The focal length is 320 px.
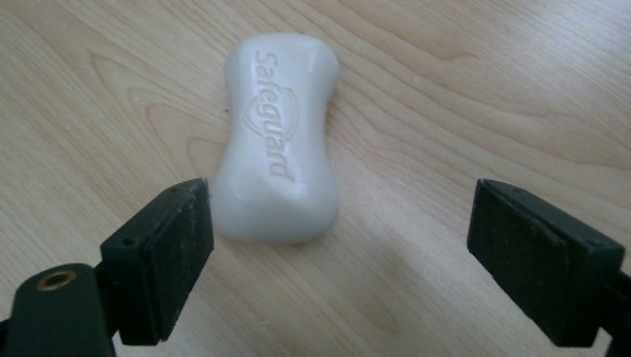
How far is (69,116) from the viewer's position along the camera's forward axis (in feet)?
0.529

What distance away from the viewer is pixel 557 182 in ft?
0.482

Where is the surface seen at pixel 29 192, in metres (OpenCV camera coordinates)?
(-0.134, 0.007, 0.150)

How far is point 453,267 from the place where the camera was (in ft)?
0.449

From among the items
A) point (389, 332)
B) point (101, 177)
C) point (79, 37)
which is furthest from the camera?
point (79, 37)

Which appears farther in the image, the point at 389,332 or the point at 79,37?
the point at 79,37

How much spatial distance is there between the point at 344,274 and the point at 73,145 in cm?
14.4

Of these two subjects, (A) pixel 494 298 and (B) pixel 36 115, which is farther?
(B) pixel 36 115

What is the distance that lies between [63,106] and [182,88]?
0.061 metres

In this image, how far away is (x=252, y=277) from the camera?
13.7 cm

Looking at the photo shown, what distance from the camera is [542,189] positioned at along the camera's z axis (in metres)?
0.146

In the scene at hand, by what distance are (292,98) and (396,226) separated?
0.071 metres

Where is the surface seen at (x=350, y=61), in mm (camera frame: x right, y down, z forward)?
(18, -60, 168)

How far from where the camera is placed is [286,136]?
123 mm

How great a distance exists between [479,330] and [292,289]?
7.8 centimetres

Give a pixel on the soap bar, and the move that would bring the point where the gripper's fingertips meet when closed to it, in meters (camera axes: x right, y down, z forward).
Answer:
[279, 142], offset (-0.022, -0.020, 0.009)

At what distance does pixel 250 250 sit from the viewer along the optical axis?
14.0cm

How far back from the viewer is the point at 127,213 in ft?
0.480
